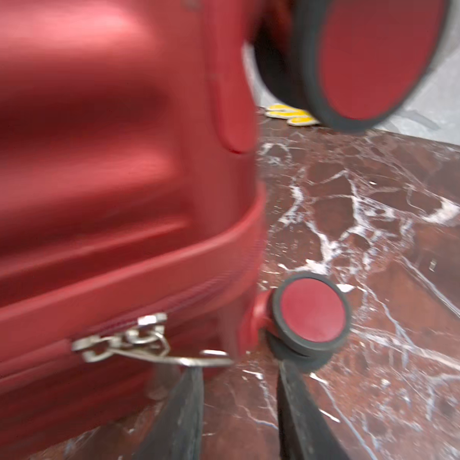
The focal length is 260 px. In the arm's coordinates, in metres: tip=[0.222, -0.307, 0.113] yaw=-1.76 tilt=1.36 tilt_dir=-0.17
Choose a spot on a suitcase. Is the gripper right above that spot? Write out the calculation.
Suitcase: at (69, 192)
Going straight down, the gripper lands at: (249, 455)
Offset right in the image ≈ -0.042 m
Offset up in the image ≈ 0.016 m
Image right, in the arm's axes = (cos(yaw), sin(yaw)) = (cos(-1.76), sin(-1.76)) = (-0.188, -0.982)
Image up, in the arm's axes = (-sin(yaw), cos(yaw)) = (0.982, -0.188)
Move = offset right × image right + offset up × image up = -0.042 × (-0.188, -0.982) + 0.016 × (0.982, -0.188) = (0.024, 0.038) m
Goal = tip + move = (0.222, -0.307) + (0.024, 0.038) = (0.246, -0.269) m
Distance to move = √(0.024² + 0.038²) = 0.045 m
Lined up (within 0.02 m)? 0.045 ≥ 0.02, so no
